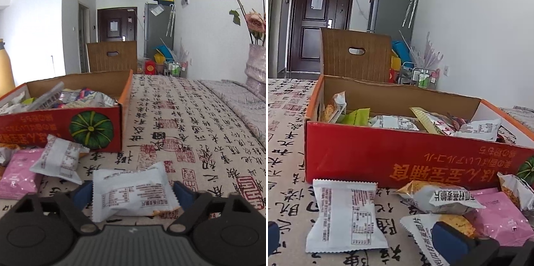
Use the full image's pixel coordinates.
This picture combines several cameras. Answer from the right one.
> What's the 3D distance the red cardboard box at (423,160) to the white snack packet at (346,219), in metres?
about 0.100 metres
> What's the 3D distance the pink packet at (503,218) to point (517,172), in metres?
about 0.095 metres
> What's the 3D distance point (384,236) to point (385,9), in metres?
about 3.139 metres
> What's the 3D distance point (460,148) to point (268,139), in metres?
about 0.249 metres
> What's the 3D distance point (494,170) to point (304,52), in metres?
about 4.742 metres
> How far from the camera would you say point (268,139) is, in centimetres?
about 29.3 centimetres
